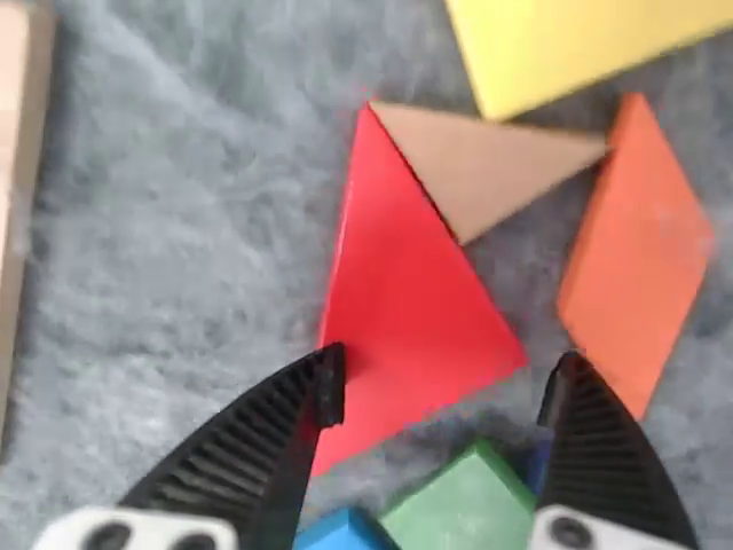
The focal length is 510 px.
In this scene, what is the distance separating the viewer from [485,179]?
0.10 m

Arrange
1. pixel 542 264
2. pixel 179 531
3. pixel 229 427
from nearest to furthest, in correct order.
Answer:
pixel 179 531 < pixel 229 427 < pixel 542 264

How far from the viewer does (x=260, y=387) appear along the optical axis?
10.3cm

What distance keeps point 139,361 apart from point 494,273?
0.09 m

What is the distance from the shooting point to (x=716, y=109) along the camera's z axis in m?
0.11

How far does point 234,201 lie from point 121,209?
1.01 inches

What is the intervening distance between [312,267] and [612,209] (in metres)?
0.07

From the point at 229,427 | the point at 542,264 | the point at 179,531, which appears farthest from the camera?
the point at 542,264

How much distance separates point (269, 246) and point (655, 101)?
0.09 m

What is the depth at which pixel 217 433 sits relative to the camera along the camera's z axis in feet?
0.30

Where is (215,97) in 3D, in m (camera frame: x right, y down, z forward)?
(-0.033, -0.036, 0.106)

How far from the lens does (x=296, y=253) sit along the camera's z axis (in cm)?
11.9

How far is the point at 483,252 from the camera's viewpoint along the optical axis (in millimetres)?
119

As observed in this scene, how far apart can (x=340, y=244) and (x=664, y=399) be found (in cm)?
9.1

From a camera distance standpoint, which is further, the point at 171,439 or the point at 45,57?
the point at 171,439

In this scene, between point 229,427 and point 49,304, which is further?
point 49,304

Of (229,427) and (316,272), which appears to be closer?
(229,427)

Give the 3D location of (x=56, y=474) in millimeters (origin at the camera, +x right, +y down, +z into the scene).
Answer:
(-89, 55, 143)

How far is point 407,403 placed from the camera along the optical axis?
123mm

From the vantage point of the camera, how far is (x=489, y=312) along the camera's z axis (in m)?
0.11

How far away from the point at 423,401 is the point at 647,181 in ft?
0.22

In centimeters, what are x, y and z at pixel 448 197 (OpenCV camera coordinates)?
(1.5, -1.6, 10.7)

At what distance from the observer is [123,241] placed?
0.12 meters
